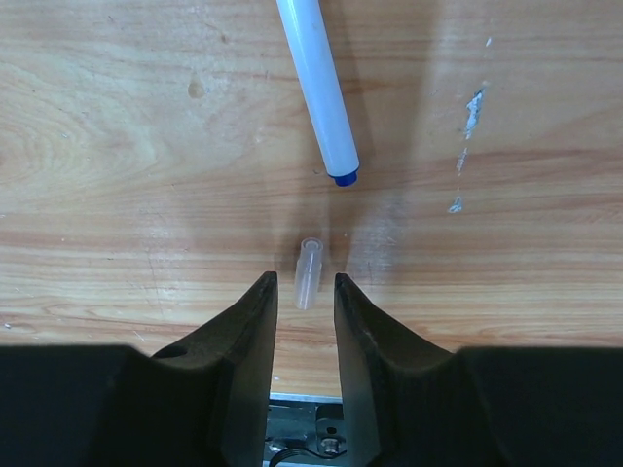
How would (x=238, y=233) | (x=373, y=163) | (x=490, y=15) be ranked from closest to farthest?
(x=490, y=15), (x=373, y=163), (x=238, y=233)

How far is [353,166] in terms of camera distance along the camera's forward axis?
111mm

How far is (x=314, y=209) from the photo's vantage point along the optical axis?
13.3 cm

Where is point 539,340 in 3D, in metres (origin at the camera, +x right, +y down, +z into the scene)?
(0.105, 0.050, 0.171)

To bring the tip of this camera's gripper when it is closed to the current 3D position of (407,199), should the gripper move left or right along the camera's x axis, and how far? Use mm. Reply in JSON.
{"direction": "right", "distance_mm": 39}

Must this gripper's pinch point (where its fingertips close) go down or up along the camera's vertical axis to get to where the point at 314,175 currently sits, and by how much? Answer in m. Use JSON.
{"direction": "up", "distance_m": 0.038}

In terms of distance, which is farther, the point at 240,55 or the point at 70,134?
the point at 70,134

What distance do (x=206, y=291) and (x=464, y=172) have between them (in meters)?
0.117

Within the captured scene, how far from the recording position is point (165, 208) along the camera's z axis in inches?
5.48

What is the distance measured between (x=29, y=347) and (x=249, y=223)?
0.352 ft

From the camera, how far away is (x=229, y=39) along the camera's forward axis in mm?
98

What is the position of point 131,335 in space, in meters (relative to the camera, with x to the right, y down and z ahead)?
(-0.095, 0.056, 0.201)

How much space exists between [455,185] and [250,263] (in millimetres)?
83

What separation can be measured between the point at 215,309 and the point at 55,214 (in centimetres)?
7.7

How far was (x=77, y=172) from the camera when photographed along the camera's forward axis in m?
0.131

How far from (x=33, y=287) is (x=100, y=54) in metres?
0.132

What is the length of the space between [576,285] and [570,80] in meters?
0.086

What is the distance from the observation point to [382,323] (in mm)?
94

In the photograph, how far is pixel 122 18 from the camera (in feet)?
0.317

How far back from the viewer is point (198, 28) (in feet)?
0.317

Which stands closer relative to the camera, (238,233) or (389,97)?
(389,97)

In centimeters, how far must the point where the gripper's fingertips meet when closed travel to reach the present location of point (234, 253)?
2.6

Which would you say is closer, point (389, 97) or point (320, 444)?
point (389, 97)

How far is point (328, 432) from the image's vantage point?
0.250 m

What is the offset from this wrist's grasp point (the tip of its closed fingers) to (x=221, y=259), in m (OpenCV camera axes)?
(-0.029, -0.008, 0.005)

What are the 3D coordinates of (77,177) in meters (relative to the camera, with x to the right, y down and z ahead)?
(-0.082, -0.019, 0.133)

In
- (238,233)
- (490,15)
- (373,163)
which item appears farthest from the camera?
(238,233)
